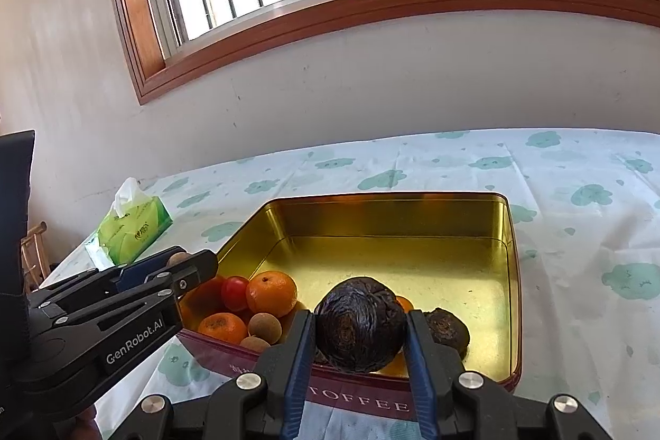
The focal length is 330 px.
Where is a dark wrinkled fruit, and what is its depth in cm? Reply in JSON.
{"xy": [361, 324], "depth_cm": 10.7}
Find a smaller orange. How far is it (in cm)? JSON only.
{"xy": [226, 327], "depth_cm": 21.9}
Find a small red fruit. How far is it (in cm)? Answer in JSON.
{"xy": [235, 286], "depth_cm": 26.4}
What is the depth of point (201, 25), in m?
0.813
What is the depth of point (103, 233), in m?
0.376
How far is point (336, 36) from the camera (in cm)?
58.6
